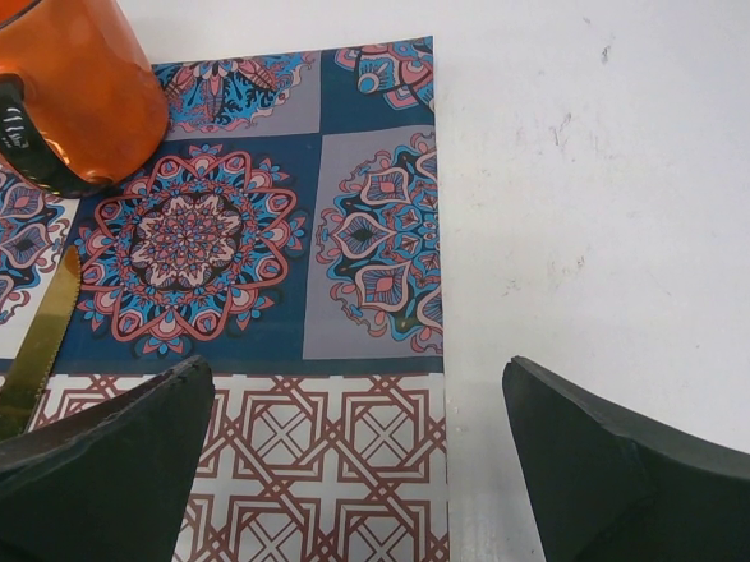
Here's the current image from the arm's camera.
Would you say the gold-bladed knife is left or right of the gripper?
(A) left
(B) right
(A)
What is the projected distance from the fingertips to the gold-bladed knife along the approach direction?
1.0 inches.
